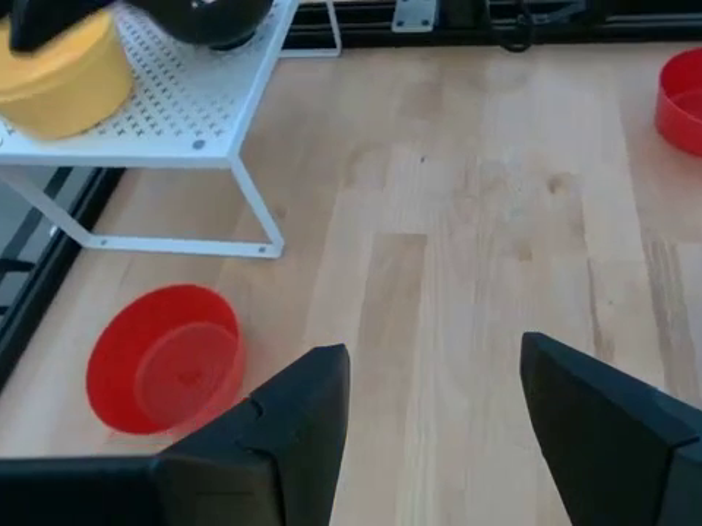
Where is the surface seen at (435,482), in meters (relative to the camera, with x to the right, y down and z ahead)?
(0.058, 0.152, 0.321)

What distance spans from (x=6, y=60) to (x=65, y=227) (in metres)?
0.173

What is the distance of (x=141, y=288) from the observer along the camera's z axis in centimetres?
45.7

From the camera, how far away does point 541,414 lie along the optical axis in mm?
91

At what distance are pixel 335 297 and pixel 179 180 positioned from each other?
0.238 meters

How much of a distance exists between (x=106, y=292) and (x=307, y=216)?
7.95 inches

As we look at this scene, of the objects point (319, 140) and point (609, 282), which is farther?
point (319, 140)

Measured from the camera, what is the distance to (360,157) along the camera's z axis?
502 mm

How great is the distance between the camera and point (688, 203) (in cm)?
40.1

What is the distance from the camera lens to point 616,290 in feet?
1.215

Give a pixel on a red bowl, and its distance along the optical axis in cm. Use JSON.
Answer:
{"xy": [165, 358], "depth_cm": 40.9}

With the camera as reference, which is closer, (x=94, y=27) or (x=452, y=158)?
(x=94, y=27)

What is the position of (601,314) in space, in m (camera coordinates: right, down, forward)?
(0.200, 0.041, 0.361)

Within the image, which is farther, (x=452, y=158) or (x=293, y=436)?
(x=452, y=158)

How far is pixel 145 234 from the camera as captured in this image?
1.619 ft

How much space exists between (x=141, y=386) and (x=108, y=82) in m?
0.236

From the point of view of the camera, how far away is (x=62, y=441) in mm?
388

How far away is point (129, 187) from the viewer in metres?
0.535

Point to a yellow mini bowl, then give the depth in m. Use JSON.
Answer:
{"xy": [41, 73], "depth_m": 0.324}
